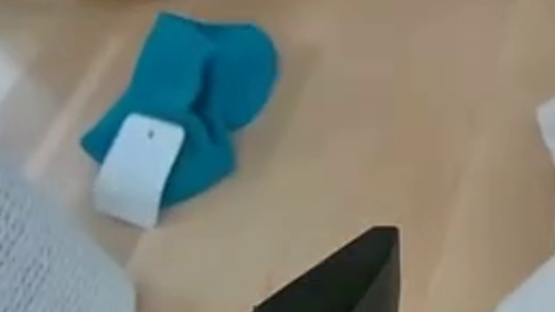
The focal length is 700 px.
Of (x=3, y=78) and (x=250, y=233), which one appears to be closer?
(x=250, y=233)

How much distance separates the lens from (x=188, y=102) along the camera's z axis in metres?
0.329

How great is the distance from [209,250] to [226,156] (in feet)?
0.148

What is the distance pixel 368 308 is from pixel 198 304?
22.5 centimetres

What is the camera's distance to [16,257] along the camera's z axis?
246mm

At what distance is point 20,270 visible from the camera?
24.9 cm

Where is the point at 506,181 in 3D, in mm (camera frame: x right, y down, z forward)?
(92, 11, 270)

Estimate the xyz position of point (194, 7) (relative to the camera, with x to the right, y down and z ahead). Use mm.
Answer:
(-44, -84, 413)

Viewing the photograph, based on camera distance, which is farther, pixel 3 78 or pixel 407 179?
pixel 3 78

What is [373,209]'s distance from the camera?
29.0 centimetres

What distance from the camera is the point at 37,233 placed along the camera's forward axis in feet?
0.833

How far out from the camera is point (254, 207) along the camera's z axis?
31.6 cm

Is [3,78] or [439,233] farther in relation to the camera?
[3,78]

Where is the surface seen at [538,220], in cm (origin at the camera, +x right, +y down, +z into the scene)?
(10.0, 2.5, 25.5)

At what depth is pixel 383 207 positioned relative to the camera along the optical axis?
0.288 meters

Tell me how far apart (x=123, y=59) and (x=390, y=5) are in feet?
0.499

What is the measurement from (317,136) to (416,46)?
0.215ft

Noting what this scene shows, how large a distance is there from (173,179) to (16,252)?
95mm

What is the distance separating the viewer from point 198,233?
32.0 cm

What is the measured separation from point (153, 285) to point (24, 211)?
0.081m

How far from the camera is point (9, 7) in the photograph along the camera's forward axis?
483mm
